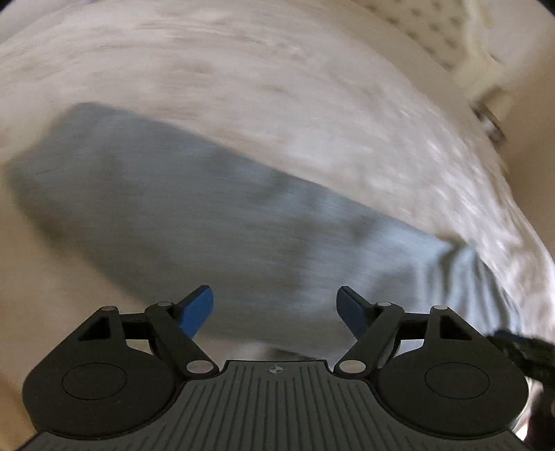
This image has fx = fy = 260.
depth of the surface at x=359, y=250
No need to be exact. Reply in plain English. About 10 inches.
depth of the surface at x=329, y=306
No need to be exact. Reply in plain English. About 8 inches.
depth of the surface at x=316, y=39
No need to be exact. Reply in plain English. About 20 inches.
depth of the surface at x=303, y=206
No need to be exact. Reply in plain English. About 10 inches.
